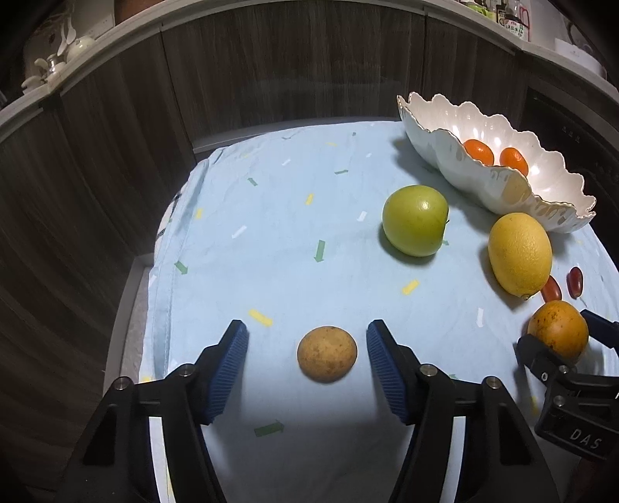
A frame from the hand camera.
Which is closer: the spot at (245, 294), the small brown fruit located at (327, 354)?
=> the small brown fruit located at (327, 354)
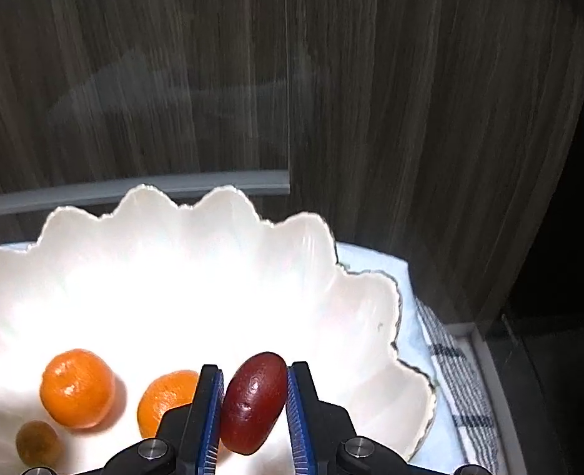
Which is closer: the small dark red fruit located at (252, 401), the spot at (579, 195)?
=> the small dark red fruit located at (252, 401)
